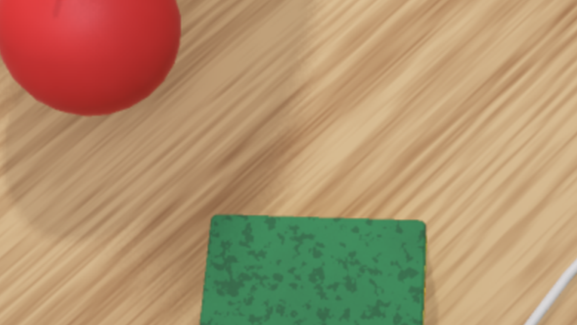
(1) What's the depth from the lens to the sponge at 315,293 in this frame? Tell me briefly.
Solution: Maybe 0.406 m.
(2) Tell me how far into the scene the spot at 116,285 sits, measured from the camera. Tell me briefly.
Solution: 0.447 m from the camera.
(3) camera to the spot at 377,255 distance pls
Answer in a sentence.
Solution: The depth is 0.407 m.
